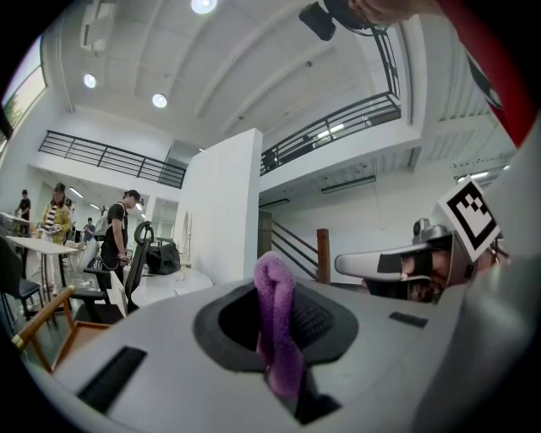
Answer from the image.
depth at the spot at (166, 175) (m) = 3.5
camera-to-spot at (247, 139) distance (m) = 1.0
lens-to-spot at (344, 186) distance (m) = 2.4
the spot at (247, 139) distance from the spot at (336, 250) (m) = 2.9
